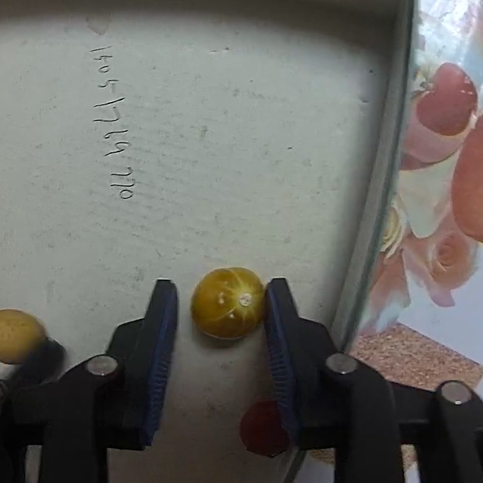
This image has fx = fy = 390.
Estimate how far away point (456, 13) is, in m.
0.112
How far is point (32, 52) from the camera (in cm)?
15.2
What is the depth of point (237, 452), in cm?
12.7
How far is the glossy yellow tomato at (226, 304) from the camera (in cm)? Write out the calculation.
Actual size ~ 2.4 cm
Edge pixels: (225, 341), (228, 267)
Size in the image = sqrt((228 - 225)**2 + (341 - 267)**2) = 74 px
Distance = focal length * actual size / size in the image = 390 * 2.4 / 74 = 12.6 cm
